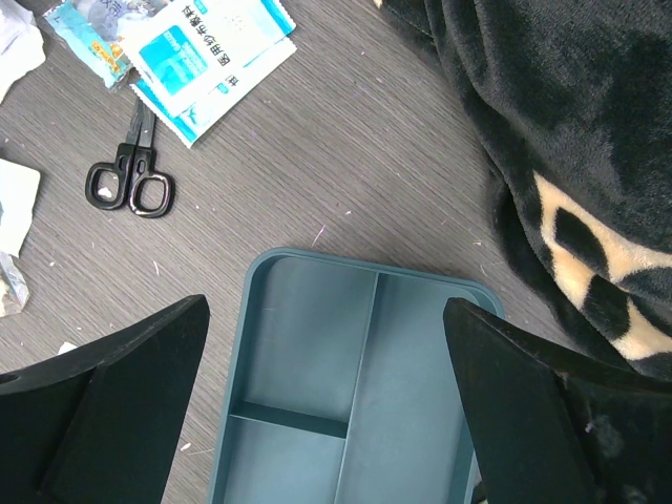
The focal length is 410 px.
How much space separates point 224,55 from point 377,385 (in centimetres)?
24.1

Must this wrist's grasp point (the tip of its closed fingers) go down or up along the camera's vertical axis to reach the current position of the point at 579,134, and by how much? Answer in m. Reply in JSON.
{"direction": "up", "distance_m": 0.072}

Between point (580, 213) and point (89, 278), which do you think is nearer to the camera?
point (580, 213)

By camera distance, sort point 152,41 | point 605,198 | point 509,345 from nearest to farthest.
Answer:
point 509,345
point 605,198
point 152,41

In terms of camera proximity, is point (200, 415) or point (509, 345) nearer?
point (509, 345)

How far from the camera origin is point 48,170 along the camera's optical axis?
0.289 metres

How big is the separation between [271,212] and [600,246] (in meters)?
0.196

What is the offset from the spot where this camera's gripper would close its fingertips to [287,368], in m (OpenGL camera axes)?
(-0.027, -0.056, -0.126)

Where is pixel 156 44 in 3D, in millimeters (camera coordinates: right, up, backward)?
(-113, 138, -266)

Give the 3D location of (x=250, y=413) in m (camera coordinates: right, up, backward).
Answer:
(-0.051, -0.100, -0.264)

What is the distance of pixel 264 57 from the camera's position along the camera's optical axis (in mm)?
275

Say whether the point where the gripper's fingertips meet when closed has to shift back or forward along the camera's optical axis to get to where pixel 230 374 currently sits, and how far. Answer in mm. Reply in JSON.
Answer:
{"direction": "forward", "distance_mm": 103}

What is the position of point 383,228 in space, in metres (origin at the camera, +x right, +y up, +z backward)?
(0.035, 0.019, -0.273)

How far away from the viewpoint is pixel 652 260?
20.2 centimetres

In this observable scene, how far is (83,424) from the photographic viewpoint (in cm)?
7.6

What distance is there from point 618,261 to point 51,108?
1.228 ft

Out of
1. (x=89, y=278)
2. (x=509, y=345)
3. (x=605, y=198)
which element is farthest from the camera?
(x=89, y=278)

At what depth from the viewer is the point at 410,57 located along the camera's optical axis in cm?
27.3

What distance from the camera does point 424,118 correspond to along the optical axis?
0.272 m

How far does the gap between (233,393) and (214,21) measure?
0.241 meters

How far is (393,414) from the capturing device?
0.887 ft

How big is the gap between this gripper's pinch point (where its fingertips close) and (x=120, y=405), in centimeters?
7.6

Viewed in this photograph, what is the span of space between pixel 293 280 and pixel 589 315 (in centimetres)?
18.2

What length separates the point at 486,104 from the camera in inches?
8.78

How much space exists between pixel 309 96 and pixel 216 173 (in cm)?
8.2

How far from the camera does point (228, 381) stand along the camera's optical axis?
252 millimetres
